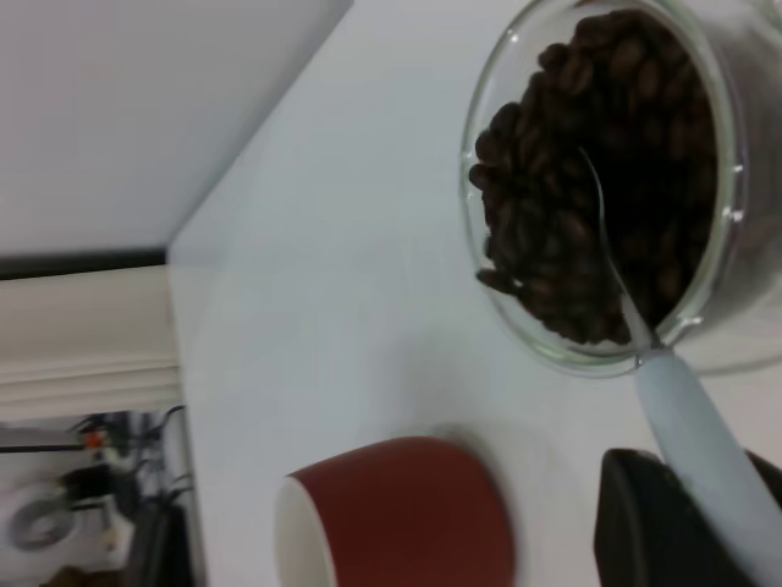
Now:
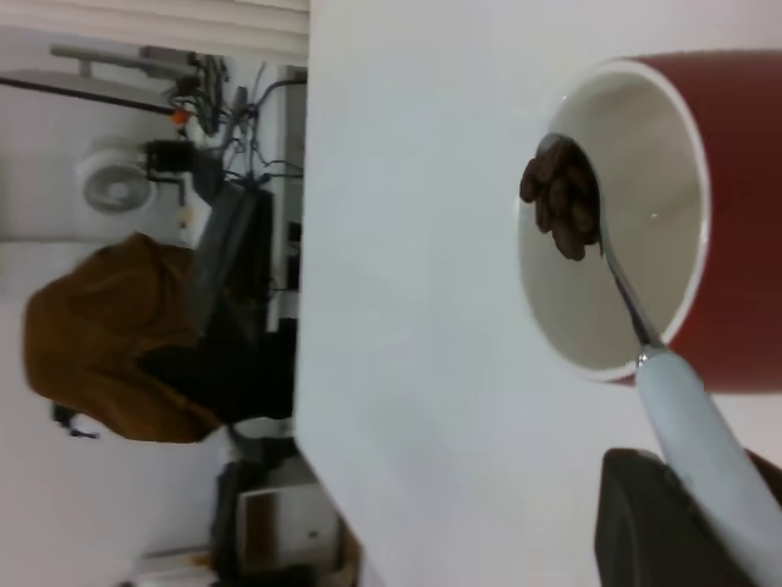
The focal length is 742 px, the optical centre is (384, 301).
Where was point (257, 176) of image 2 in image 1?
[167, 493]
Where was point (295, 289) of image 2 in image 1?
out of view
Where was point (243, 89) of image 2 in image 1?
[146, 415]
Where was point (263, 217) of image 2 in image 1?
[177, 531]
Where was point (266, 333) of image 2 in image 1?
out of view
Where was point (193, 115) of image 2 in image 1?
[106, 439]
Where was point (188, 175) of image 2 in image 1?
[109, 497]
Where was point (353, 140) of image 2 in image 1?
[224, 468]
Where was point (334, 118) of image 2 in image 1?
[208, 450]
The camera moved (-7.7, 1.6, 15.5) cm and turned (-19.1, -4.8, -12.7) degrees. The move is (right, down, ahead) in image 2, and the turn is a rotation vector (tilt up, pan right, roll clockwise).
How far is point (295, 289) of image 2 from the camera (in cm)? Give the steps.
Same point in image 1: out of view, so can't triangulate
Depth by eye ≈ 125.0 cm
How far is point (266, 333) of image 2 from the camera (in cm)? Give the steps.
Same point in image 1: out of view, so can't triangulate
Depth by eye ≈ 128.7 cm
